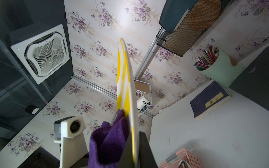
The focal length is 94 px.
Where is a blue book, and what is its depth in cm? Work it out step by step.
Pixel: (209, 99)
Endpoints: (199, 92), (214, 109)
Size in the image = sqrt((214 - 199)^2 + (109 - 92)^2) = 23 px
True size ≈ 12.5 cm
Depth = focal length * true size / size in the image = 94 * 12.5 / 23 = 51.1 cm
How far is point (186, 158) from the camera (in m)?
0.426
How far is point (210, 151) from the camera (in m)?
0.389
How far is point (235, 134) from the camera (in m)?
0.340
